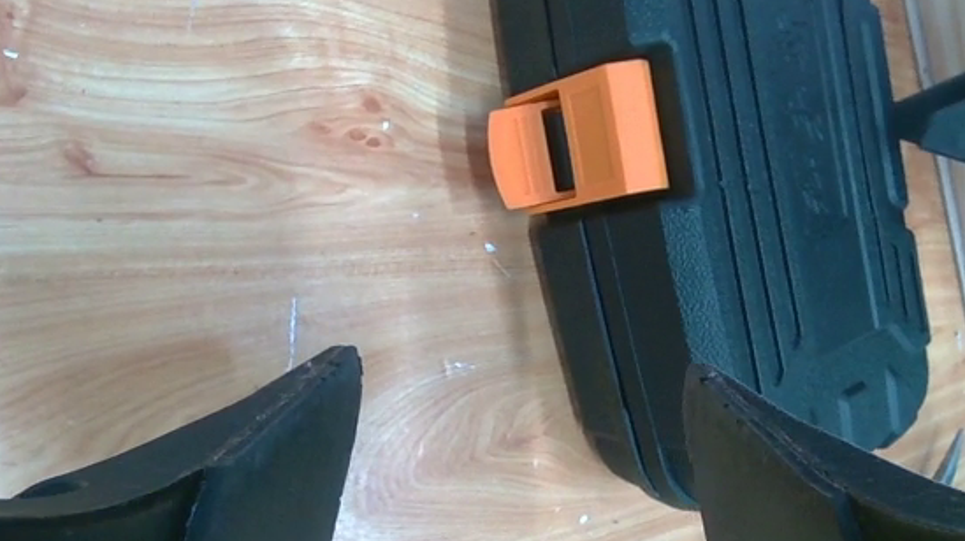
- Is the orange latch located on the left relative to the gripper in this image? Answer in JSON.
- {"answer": false}
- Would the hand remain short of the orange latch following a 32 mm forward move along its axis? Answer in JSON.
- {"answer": true}
